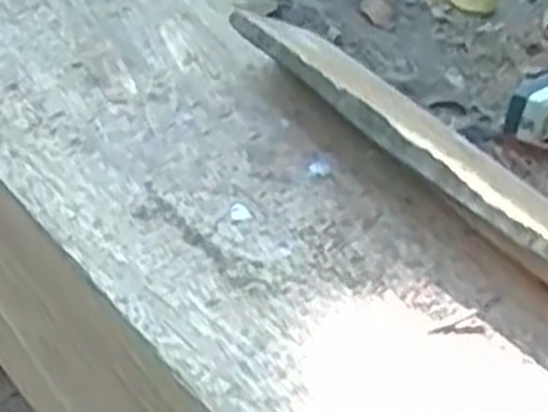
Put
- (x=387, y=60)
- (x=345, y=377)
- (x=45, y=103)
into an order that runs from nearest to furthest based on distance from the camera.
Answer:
(x=345, y=377)
(x=45, y=103)
(x=387, y=60)

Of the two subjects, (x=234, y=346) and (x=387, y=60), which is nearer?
(x=234, y=346)

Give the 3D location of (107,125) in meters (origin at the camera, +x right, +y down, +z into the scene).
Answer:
(-0.074, -0.036, 0.468)

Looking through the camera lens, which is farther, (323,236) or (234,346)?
(323,236)

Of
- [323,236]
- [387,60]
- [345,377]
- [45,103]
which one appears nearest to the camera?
[345,377]

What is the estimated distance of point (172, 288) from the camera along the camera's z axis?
391 mm

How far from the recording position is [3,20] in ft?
1.76

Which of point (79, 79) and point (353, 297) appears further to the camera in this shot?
point (79, 79)

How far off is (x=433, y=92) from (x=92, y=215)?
76.9 cm

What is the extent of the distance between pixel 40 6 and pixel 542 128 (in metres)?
0.67

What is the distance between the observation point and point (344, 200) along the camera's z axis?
434 millimetres

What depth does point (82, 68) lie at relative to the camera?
0.50 metres

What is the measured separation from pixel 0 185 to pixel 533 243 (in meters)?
0.22

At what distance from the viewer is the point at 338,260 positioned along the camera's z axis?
1.332ft

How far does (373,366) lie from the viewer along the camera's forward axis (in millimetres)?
363

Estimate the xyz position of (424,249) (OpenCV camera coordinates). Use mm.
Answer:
(61, 18, 412)

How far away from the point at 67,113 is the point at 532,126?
69.4cm

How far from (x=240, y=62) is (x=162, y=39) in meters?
0.04

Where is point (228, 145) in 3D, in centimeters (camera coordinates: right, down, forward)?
(-2.0, -2.7, 46.1)

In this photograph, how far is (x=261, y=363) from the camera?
0.36m

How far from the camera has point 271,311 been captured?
383mm

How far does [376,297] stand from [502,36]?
36.23 inches

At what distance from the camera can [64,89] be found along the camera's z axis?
1.609 ft
